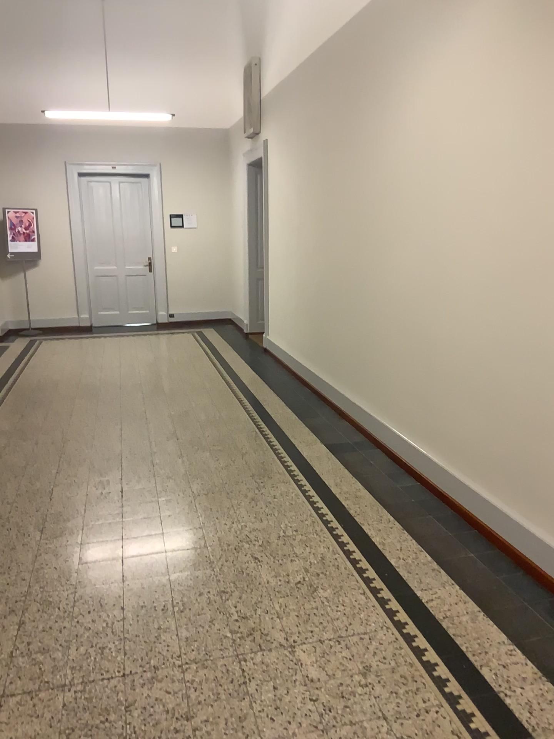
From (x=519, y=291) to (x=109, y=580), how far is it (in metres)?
2.22

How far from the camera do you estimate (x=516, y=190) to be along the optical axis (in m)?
2.71

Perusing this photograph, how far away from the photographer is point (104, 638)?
91.0 inches

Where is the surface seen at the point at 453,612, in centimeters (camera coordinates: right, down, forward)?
(71, 100, 244)

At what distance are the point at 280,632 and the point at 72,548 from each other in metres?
1.17

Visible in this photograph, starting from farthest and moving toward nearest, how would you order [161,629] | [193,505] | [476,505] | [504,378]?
[193,505], [476,505], [504,378], [161,629]

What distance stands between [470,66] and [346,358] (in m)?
2.44

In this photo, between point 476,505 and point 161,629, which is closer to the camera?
point 161,629

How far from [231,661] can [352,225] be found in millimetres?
3330

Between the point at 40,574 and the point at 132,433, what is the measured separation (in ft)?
6.18

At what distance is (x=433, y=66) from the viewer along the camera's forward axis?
3379 millimetres

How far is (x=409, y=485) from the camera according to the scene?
12.0ft

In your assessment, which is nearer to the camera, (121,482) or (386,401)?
(121,482)

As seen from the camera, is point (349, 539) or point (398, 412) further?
point (398, 412)

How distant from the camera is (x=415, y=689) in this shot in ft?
6.72

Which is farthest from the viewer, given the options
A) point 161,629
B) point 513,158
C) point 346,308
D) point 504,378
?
point 346,308

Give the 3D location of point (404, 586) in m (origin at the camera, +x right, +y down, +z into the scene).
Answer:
(0.55, 0.96, 2.62)

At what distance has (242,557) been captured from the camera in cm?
289

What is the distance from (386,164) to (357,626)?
2869mm

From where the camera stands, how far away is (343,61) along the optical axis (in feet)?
15.3

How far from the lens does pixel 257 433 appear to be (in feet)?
14.9

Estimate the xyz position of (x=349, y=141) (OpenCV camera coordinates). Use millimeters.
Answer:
(555, -1663, 4641)

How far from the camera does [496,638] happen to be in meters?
2.28
